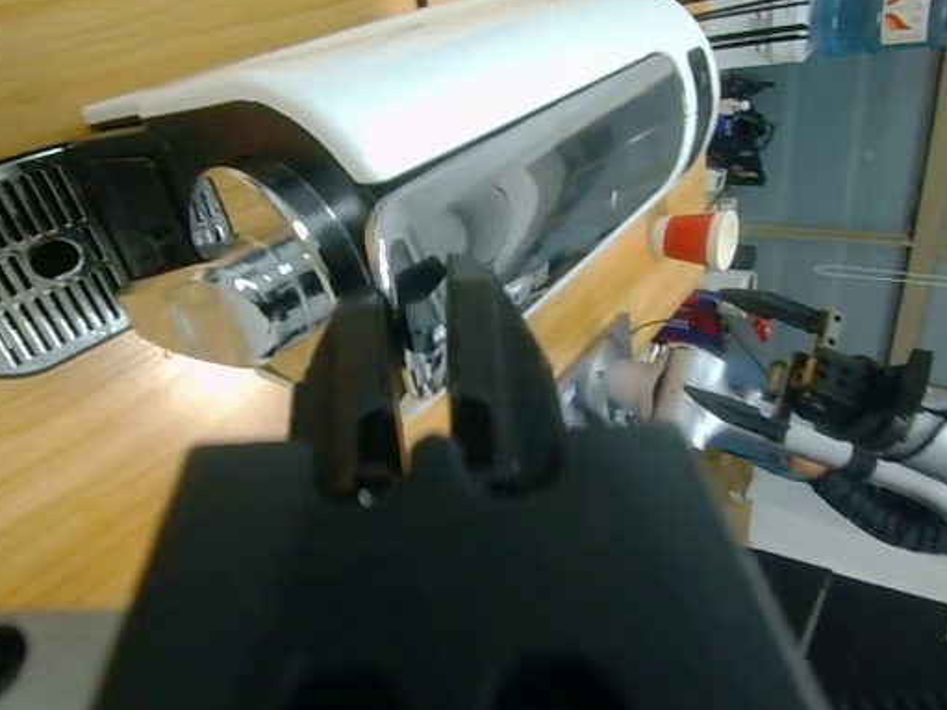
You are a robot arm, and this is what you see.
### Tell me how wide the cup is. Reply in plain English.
Somewhere near 0.063m.

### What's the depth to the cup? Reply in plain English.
Its depth is about 0.735m.

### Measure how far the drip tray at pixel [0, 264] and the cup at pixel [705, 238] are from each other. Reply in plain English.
The distance is about 0.760m.

